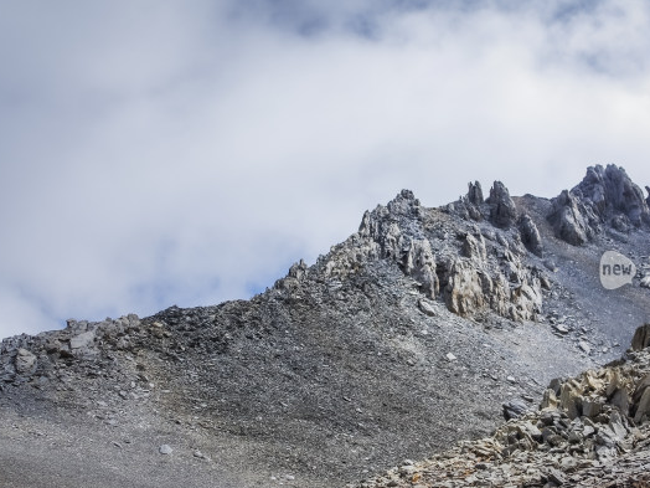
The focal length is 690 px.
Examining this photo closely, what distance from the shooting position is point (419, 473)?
17.5 meters

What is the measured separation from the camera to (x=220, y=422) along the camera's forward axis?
125 feet

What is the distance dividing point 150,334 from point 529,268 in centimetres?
4135

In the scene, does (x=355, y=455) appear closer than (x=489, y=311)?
Yes

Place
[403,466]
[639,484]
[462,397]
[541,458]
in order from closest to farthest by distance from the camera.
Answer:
[639,484] → [541,458] → [403,466] → [462,397]

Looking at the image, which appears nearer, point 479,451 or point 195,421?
point 479,451

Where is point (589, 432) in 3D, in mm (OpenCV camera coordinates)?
(6671, 4754, 16821)

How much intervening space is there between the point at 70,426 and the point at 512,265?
152 feet

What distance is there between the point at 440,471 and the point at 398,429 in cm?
2150

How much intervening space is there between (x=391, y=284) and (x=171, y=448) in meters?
26.2

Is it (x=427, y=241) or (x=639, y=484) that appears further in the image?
(x=427, y=241)

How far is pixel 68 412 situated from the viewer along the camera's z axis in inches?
1445

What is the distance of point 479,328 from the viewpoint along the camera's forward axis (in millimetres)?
56360

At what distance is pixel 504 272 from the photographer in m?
67.4

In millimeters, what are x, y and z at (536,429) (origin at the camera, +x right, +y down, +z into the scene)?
(5782, 5058, 18369)

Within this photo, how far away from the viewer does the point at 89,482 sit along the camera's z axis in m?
28.8

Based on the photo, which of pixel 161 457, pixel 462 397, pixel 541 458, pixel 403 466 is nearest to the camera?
pixel 541 458

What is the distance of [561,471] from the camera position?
47.7 ft

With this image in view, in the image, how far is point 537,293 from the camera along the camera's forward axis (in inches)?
2645

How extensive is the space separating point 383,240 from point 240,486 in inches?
1357

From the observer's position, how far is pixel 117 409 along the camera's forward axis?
3799cm

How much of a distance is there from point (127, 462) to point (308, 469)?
8.39 m

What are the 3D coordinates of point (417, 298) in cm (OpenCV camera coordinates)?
(757, 448, 5598)
